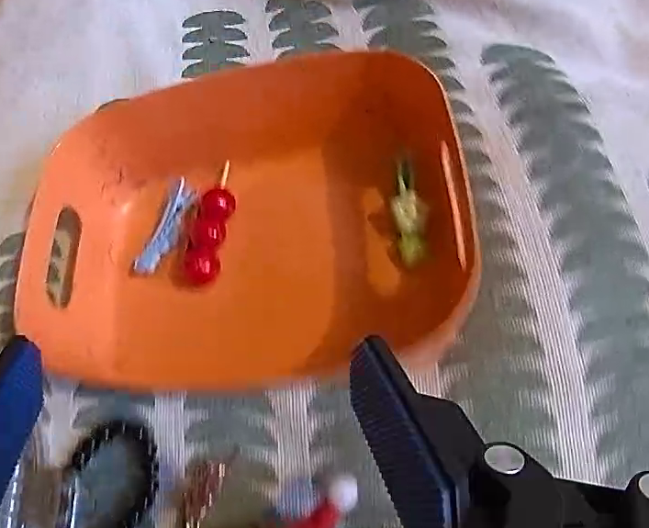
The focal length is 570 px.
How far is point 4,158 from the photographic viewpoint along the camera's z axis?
34.4cm

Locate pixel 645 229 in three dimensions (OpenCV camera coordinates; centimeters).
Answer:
(15.8, -1.2, 24.5)

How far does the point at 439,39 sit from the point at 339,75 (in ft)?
0.31

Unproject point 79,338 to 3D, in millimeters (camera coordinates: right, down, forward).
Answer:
(-124, 41, 272)

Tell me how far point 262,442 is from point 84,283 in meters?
0.13

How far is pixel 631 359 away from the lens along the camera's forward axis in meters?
0.23

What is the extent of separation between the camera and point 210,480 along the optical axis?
251 millimetres

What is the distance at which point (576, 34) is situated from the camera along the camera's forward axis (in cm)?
30.1

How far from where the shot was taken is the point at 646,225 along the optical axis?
0.24 m

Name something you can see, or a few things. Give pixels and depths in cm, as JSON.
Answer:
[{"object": "green clip", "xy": [408, 219], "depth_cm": 27.2}, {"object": "blue hair clip", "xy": [162, 237], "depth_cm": 30.0}]

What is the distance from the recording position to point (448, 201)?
25.4cm

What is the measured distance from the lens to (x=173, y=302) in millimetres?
291

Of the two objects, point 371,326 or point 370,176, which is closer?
point 371,326

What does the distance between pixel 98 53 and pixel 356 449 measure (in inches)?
12.43

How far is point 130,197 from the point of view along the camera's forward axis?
1.049ft

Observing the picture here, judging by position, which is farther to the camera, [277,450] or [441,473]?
[277,450]

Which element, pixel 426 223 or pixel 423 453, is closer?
pixel 423 453

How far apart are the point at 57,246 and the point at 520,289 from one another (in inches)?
9.02
